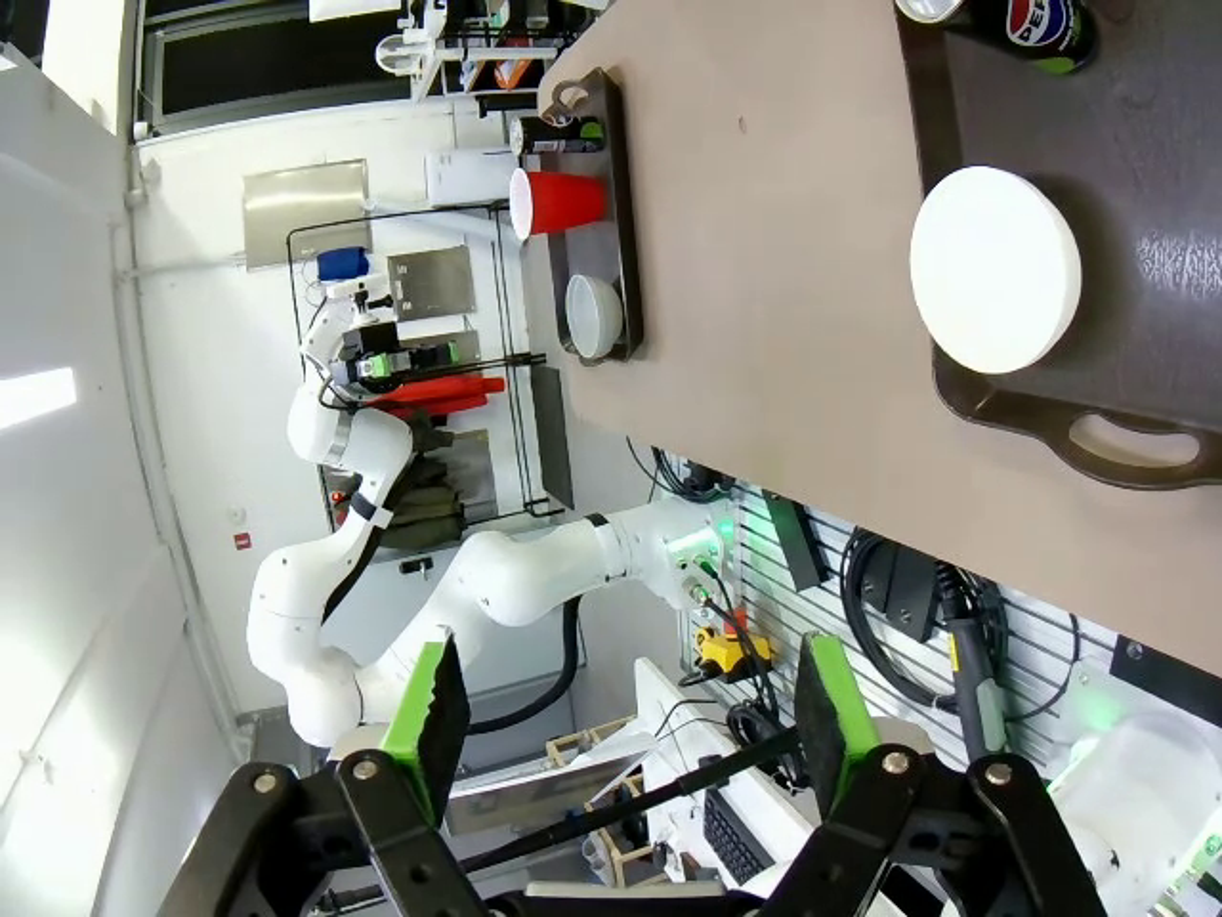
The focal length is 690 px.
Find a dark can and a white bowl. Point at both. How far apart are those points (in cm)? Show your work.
Dark can: pixel (1051, 33), depth ≈ 23.7 cm
White bowl: pixel (592, 300), depth ≈ 88.6 cm
Offset across the image ≈ 24.2 cm
Depth offset = 88.6 − 23.7 = 64.9 cm
Distance = √(offset across the image² + depth offset²) = √(24.2² + 64.9²) = 69.3 cm
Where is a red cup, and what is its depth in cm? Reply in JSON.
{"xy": [548, 201], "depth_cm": 83.7}
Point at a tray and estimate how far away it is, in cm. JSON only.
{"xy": [1117, 138], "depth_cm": 26.6}
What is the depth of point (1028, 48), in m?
0.254
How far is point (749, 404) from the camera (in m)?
0.674
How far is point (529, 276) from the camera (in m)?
4.112
